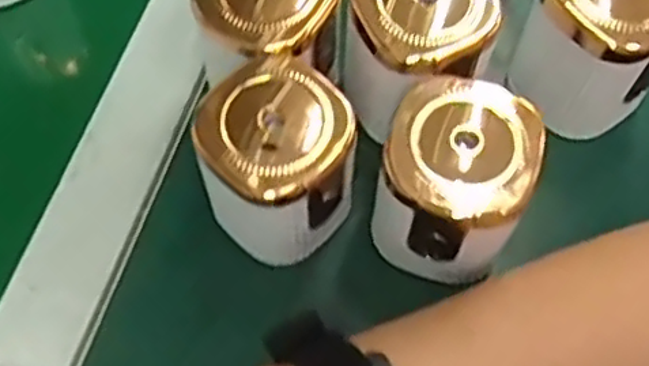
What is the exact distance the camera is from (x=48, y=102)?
0.46 meters

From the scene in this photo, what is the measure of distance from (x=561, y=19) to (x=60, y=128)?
0.952 feet

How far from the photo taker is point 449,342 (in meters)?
0.28

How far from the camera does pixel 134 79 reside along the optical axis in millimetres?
372

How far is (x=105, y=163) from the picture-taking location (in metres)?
0.36

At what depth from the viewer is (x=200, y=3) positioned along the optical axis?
31.3 cm

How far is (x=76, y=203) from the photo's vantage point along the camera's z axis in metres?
0.35

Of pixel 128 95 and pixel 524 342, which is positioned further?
pixel 128 95

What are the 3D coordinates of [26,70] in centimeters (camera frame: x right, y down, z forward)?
(-17.2, -6.5, 45.5)

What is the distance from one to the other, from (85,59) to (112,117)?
132 millimetres

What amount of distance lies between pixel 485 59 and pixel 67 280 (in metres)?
0.20

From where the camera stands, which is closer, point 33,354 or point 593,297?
point 593,297

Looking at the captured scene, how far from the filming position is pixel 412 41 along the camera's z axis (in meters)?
0.31

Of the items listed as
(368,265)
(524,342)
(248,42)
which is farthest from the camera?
(368,265)

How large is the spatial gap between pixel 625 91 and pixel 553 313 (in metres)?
0.11

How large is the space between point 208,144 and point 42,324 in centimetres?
11.4

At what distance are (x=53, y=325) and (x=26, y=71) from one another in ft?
0.60

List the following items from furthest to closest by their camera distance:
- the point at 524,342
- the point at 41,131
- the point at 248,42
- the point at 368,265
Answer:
the point at 41,131 → the point at 368,265 → the point at 248,42 → the point at 524,342

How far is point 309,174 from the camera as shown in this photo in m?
0.28

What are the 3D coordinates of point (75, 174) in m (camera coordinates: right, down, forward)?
(-0.112, -0.004, 0.357)

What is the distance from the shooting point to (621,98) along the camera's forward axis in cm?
33.9

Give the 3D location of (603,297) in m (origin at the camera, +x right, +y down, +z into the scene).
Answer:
(0.094, 0.038, 0.280)
